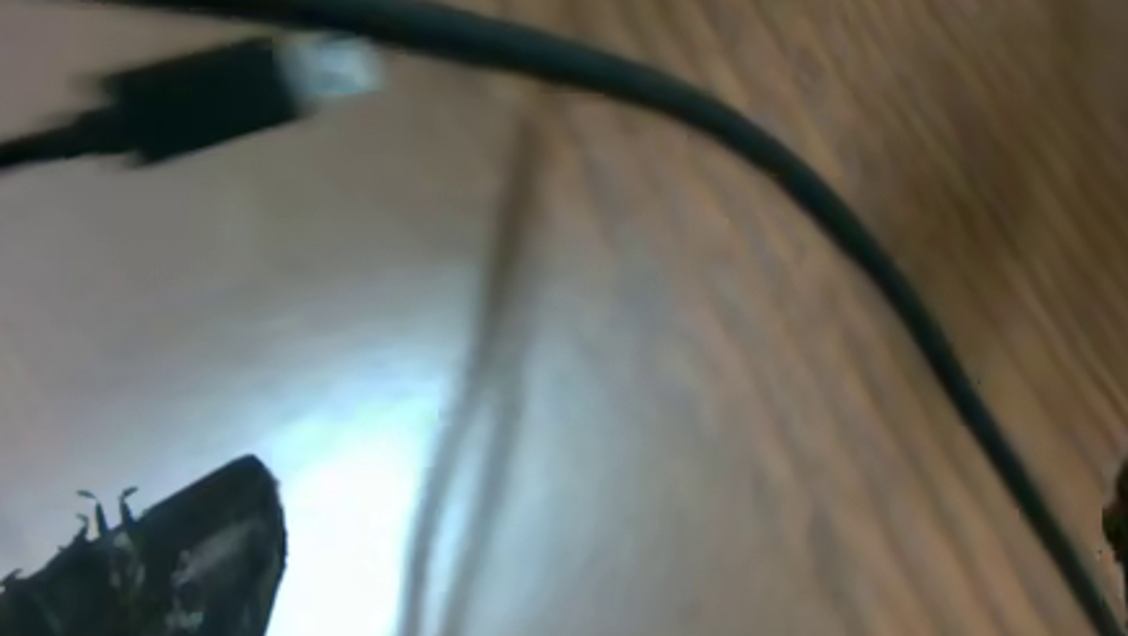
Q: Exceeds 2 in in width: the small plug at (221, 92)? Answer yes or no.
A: no
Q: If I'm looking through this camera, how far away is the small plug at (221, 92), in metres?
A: 0.242 m
